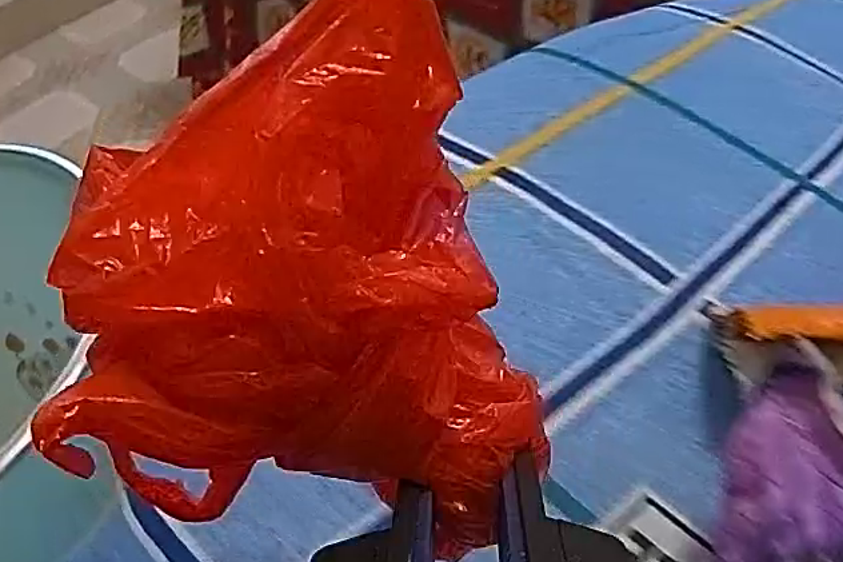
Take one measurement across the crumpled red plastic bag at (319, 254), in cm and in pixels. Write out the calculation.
True span ~ 5.6 cm
Edge pixels: (69, 217), (494, 281)
Apparent span = sqrt((494 - 69)**2 + (281 - 217)**2) = 430 px
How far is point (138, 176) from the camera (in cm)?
9.6
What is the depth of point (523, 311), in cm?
23.3
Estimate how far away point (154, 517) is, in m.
0.19
